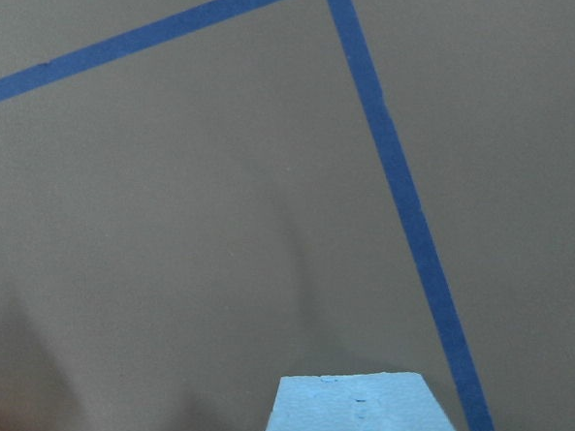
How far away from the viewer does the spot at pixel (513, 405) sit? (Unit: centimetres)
It's 18.7 cm away.

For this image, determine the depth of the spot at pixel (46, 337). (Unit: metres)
About 0.204 m.

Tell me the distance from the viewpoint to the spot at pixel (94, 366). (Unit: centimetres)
Somewhere near 20.2 cm.

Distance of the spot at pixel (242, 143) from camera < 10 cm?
no

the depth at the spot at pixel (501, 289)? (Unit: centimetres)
18.8 cm from the camera.

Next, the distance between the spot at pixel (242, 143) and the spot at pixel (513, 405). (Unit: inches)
Close to 6.3 in.

